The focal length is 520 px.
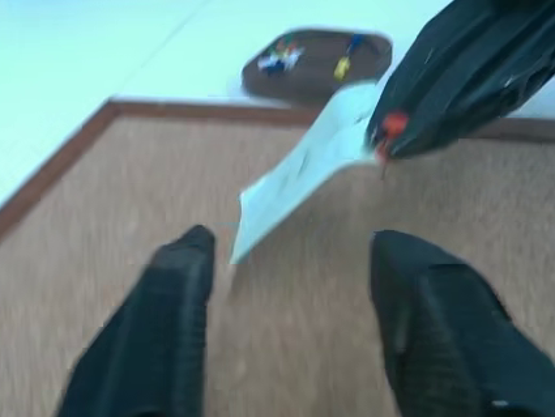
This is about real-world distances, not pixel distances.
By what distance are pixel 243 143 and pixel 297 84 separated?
2.79 inches

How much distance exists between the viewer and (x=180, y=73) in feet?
1.275

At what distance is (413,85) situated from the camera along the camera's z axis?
0.499 feet

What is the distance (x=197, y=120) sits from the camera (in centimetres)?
30.9

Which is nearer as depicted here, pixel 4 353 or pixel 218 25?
pixel 4 353

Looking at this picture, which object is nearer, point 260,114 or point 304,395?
point 304,395

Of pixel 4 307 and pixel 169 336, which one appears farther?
pixel 4 307

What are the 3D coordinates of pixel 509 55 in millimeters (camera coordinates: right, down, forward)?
(66, -43, 148)

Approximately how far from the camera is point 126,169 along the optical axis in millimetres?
278

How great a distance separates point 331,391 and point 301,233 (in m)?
0.075

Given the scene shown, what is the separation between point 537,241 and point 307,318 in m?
0.096

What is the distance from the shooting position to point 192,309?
7.3cm

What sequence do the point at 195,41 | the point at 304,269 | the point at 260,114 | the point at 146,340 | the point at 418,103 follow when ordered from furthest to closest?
the point at 195,41, the point at 260,114, the point at 304,269, the point at 418,103, the point at 146,340

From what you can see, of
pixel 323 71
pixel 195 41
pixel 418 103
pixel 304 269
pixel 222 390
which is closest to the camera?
pixel 418 103

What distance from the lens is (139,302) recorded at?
0.072 m

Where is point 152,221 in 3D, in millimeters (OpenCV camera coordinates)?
(-59, 6, 242)

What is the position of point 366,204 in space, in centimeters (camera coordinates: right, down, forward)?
(3.9, -0.2, 23.4)

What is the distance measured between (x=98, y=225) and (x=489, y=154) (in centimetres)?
19.0

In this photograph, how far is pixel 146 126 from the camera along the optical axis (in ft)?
1.023

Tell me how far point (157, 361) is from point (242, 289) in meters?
0.141

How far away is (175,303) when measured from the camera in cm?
7.2

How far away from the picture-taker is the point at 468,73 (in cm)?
14.7
